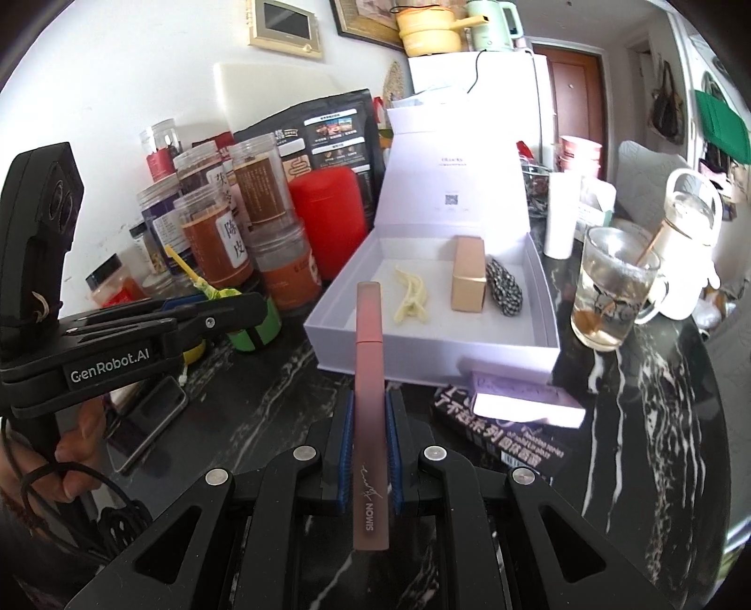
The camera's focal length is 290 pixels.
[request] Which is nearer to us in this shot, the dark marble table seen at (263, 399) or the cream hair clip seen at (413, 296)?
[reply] Of the two, the dark marble table seen at (263, 399) and the cream hair clip seen at (413, 296), the one nearest the camera is the dark marble table.
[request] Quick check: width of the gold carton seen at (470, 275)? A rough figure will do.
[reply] The span of the gold carton seen at (470, 275) from edge to edge is 35mm.
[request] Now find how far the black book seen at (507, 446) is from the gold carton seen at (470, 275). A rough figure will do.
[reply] As the crow flies, the gold carton seen at (470, 275) to the black book seen at (507, 446) is 185mm.
